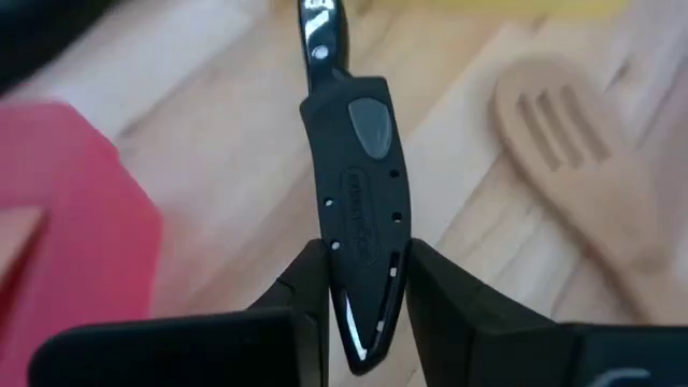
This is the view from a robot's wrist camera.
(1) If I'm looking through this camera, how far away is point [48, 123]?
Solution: About 12.5 cm.
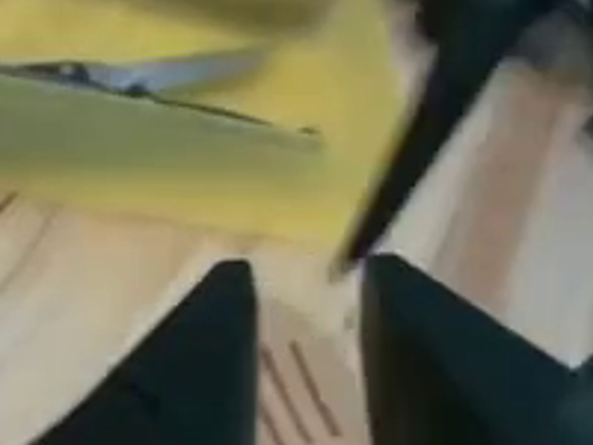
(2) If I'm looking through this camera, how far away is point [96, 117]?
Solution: About 38.5 cm.
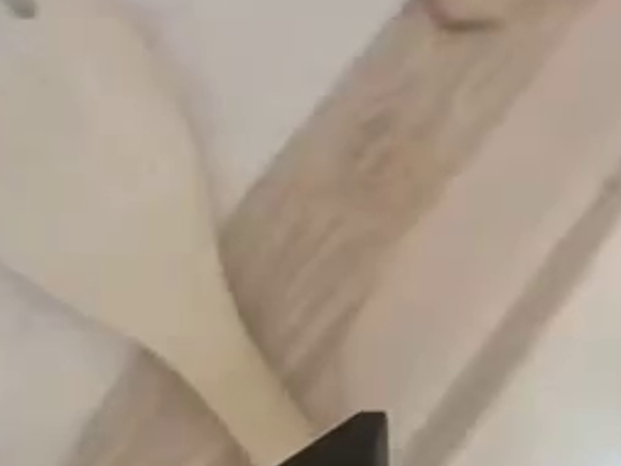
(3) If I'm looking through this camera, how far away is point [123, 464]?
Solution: About 23.7 cm.
